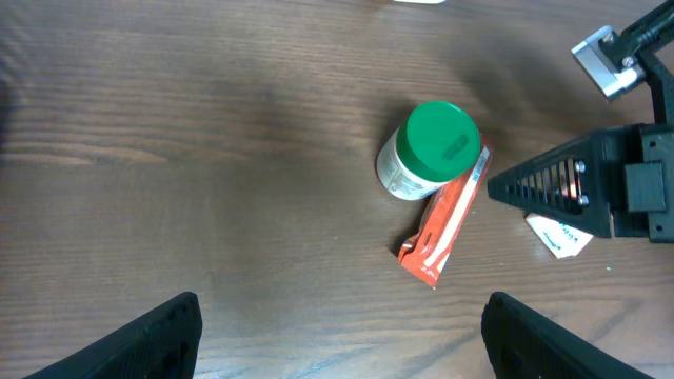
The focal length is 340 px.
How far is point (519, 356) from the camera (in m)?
0.078
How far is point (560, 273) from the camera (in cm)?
35.8
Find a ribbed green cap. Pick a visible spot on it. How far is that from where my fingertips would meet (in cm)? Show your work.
Where the fingertips would meet: pixel (336, 310), depth ≈ 9.5 cm
Ribbed green cap: pixel (438, 143), depth ≈ 27.5 cm
Forward = object depth - fingertip depth = 27.5 - 9.5 = 18.0 cm
Right of the fingertips ≈ 8.0 cm
Down from the fingertips ≈ -7.1 cm
Straight-line distance = sqrt(forward^2 + right^2 + down^2) = sqrt(18.0^2 + 8.0^2 + (-7.1)^2) = 20.9 cm
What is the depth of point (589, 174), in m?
0.202
